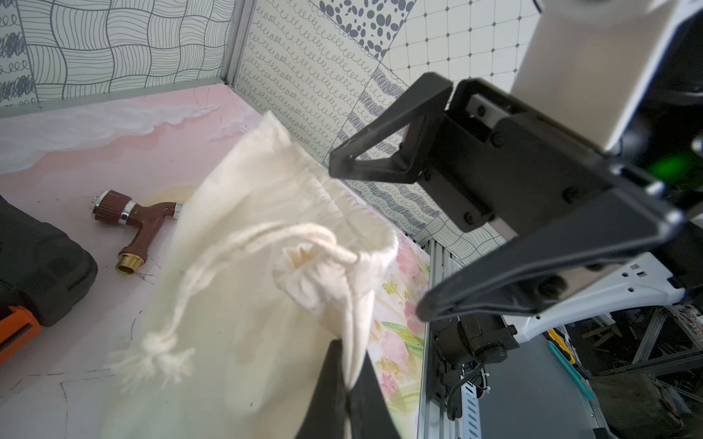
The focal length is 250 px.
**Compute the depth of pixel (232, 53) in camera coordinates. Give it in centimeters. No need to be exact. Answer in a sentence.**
Seen from the camera, pixel (232, 53) lies at a depth of 66 cm.

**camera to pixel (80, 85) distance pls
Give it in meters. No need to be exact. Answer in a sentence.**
In this image, the depth of pixel (80, 85) is roughly 0.41 m.

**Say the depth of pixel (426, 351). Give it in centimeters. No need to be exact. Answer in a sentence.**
The distance between the lens and pixel (426, 351) is 48 cm.

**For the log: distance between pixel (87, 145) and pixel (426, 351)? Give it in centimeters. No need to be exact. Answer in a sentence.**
The distance separating pixel (87, 145) and pixel (426, 351) is roughly 65 cm.

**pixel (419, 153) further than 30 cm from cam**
no

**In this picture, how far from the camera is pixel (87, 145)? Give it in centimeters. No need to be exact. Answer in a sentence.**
Along the camera's viewing axis, pixel (87, 145) is 36 cm out.

